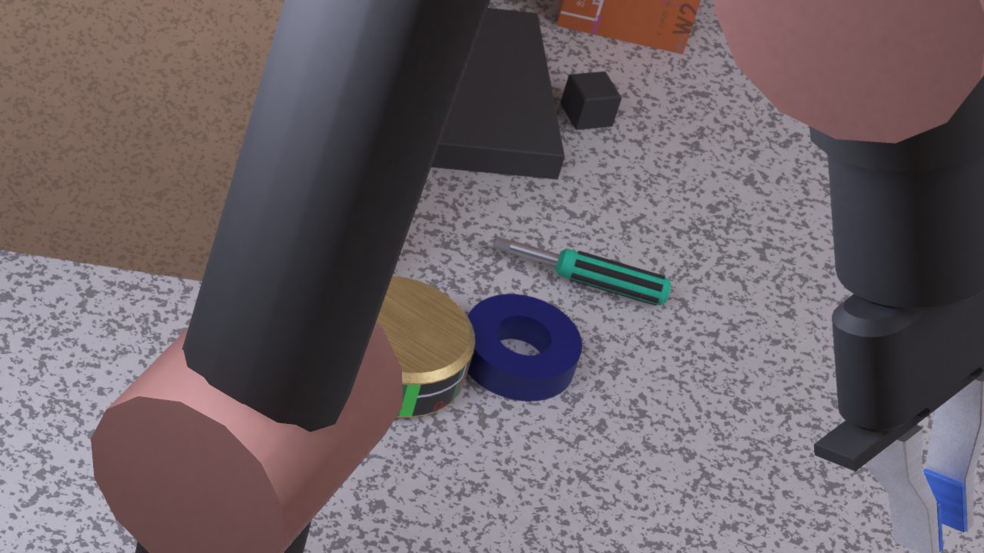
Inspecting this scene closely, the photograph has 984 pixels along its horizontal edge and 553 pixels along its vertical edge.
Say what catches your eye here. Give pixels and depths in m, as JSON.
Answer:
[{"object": "block", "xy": [590, 100], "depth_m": 1.825}, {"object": "screwdriver", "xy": [596, 272], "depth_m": 1.722}]

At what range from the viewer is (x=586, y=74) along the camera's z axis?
1.842 meters

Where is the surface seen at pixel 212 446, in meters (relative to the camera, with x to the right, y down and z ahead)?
(-0.120, 0.073, 1.256)

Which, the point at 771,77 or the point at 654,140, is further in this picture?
the point at 654,140

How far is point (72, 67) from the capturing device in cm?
155.9

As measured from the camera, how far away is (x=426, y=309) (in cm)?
163.6

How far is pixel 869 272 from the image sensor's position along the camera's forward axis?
1078mm

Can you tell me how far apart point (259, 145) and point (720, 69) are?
30.84 inches

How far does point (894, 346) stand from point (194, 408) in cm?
32.4

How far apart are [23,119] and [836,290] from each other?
51.3 cm

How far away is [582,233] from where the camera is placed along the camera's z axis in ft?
5.801

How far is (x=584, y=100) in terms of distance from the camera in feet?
5.983

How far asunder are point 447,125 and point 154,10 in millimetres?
295

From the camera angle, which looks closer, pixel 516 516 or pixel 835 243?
pixel 835 243

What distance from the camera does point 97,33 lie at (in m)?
1.544

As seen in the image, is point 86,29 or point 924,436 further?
point 924,436

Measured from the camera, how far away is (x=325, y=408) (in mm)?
1271

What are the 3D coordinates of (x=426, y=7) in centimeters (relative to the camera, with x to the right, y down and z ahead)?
(-2.5, -10.2, 110.6)
